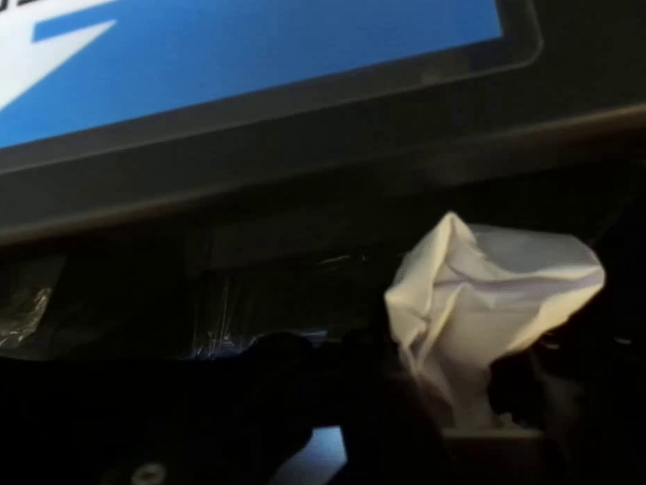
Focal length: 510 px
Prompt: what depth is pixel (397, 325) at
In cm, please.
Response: 13.1 centimetres

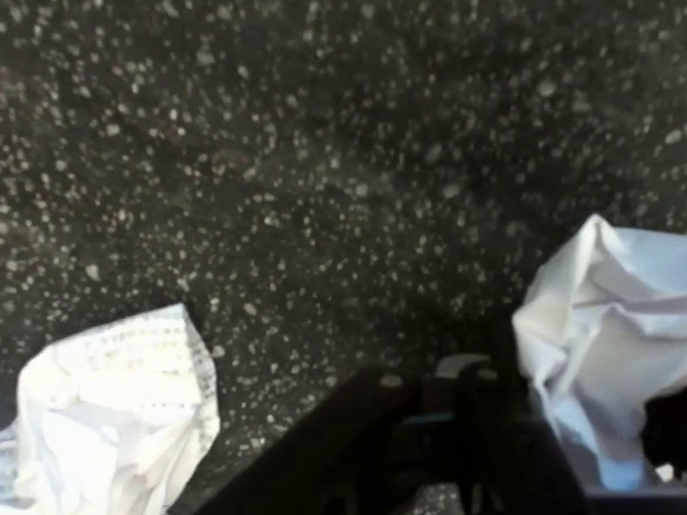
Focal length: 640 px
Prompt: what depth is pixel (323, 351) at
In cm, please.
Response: 18.2 centimetres

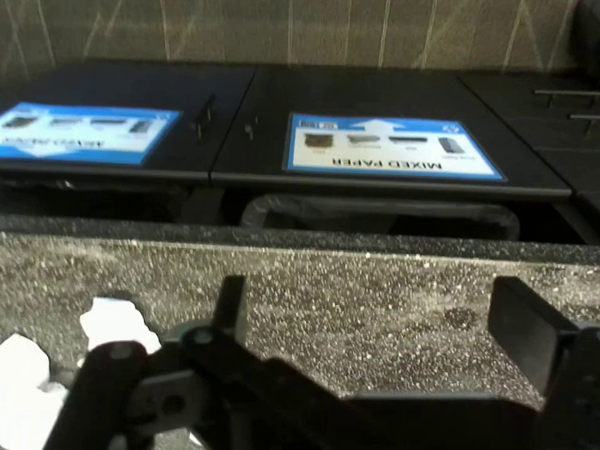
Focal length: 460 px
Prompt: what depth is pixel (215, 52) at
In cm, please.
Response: 113.4 centimetres

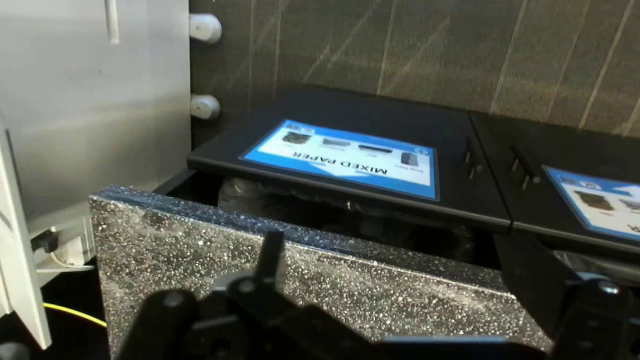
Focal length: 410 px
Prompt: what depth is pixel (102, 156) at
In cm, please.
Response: 92.0 centimetres

